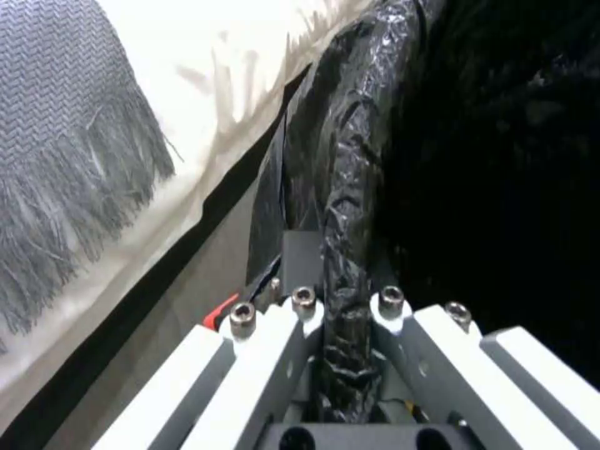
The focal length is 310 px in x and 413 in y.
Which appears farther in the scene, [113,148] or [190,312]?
[190,312]

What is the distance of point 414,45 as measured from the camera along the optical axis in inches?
4.50

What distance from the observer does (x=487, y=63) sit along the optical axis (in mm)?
153

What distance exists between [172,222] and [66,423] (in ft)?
0.90

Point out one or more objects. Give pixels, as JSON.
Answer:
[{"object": "trash bin", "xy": [349, 187]}]

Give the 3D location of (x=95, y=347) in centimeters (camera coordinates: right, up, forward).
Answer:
(-27.5, -12.4, 40.8)

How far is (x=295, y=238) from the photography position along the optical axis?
0.389ft

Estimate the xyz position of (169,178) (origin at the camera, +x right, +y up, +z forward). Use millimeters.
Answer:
(-176, 47, 410)

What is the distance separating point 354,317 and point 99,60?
0.37m

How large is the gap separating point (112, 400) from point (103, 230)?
0.30 meters

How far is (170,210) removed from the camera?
427 mm

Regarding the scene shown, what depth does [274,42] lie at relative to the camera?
593mm

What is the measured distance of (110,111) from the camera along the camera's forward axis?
341mm

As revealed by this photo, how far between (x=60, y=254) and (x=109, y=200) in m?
0.06

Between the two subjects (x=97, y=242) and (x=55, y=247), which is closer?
(x=55, y=247)

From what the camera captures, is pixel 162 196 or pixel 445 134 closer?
pixel 445 134

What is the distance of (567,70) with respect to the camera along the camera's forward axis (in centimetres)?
15.2

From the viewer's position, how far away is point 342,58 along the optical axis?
0.12 meters
